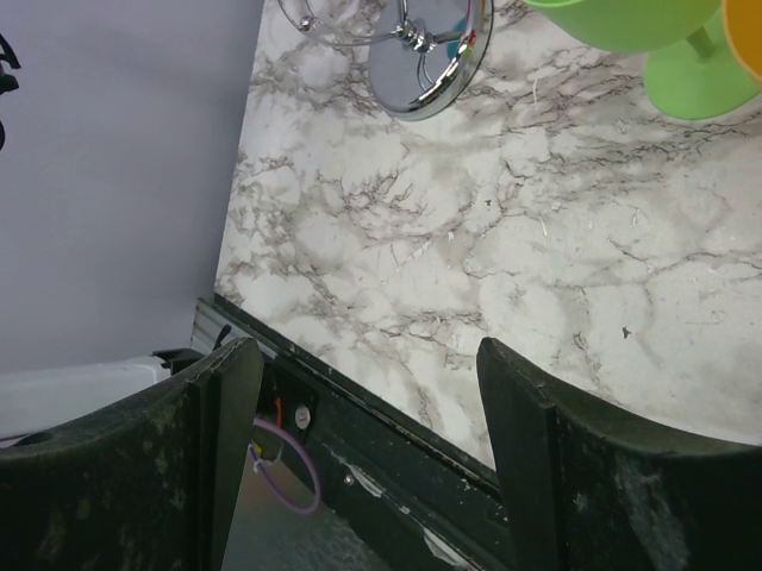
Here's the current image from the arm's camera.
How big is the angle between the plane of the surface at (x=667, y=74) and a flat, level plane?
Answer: 4 deg
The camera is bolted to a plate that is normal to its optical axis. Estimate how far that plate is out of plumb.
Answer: 43 deg
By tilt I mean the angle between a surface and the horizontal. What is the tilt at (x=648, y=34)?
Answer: 80 deg
